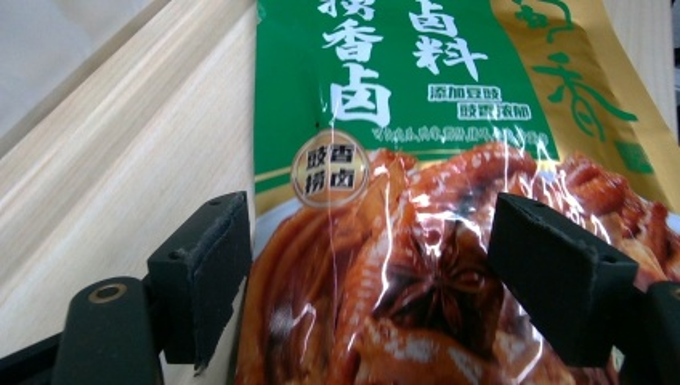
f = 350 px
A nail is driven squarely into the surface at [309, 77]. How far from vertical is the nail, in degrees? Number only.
21
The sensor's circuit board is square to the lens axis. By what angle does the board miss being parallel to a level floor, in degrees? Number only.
26
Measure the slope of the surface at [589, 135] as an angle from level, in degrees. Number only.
12
